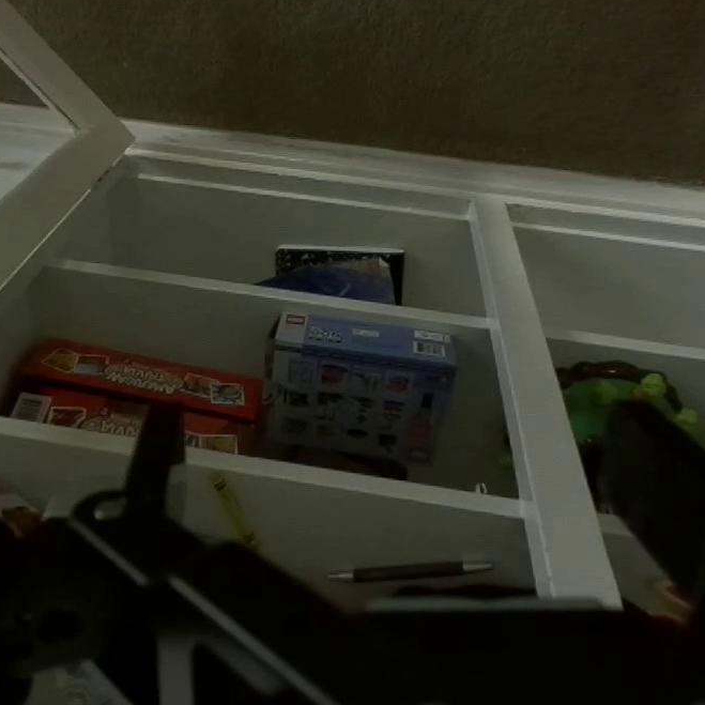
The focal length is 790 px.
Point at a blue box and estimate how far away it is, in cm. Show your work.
Position in the image: (361, 374)
Edges: (267, 373), (449, 400)
Apparent size = sqrt((449 - 267)^2 + (400 - 373)^2) = 184 px
True size: about 19.7 cm
Distance from the camera = focal length * true size / apparent size = 790 * 19.7 / 184 = 84.6 cm
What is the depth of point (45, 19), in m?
1.18
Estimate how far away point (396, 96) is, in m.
1.15
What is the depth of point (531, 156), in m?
1.17
